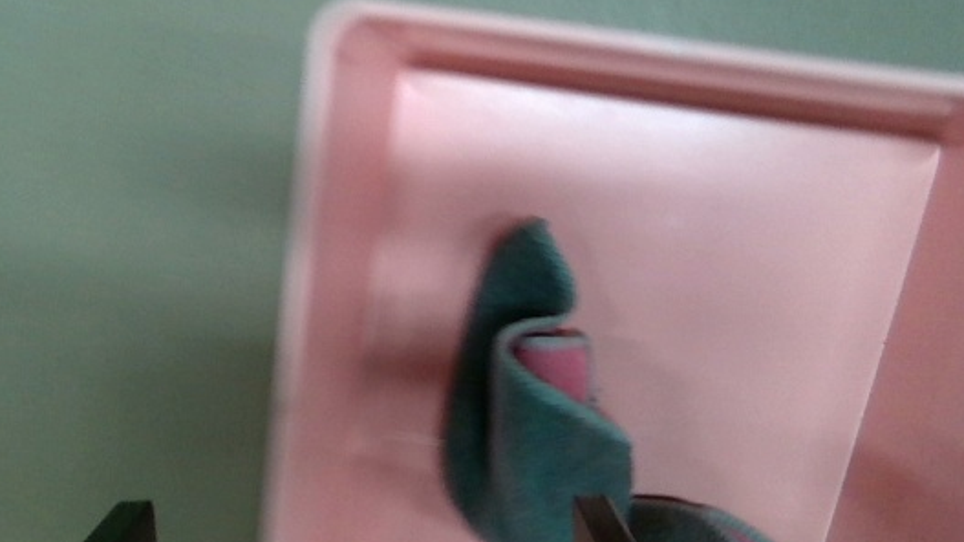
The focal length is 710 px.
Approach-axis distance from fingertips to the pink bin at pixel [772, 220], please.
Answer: roughly 5in
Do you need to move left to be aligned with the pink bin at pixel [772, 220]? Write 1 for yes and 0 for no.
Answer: 0
